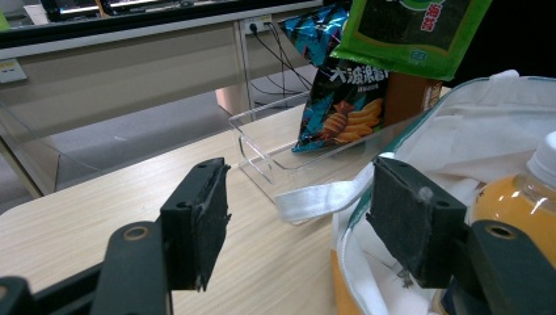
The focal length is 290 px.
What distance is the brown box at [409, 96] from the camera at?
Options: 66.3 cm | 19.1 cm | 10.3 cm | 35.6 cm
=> 35.6 cm
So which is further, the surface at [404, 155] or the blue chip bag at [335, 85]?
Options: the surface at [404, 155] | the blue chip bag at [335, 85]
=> the blue chip bag at [335, 85]
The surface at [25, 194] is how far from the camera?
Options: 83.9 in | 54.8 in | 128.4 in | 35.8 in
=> 54.8 in
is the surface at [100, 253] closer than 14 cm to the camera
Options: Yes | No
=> No
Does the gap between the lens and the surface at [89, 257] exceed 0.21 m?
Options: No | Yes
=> Yes
